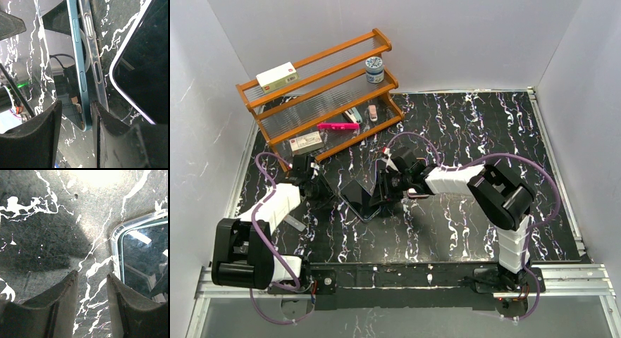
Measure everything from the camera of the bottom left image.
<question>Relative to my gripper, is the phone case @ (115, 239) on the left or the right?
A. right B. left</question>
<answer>A</answer>
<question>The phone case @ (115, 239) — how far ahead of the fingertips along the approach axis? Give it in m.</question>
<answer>0.025 m</answer>
